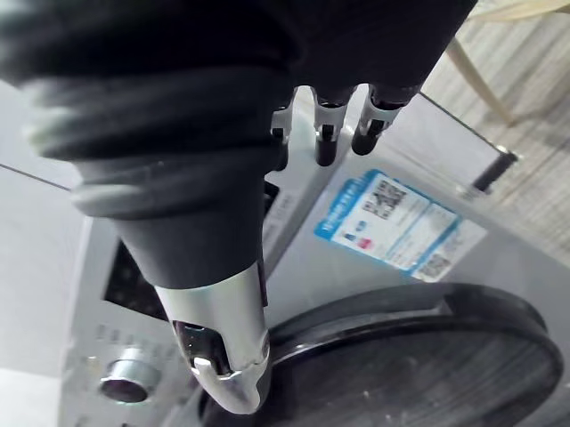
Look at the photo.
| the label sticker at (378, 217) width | 2 inches |
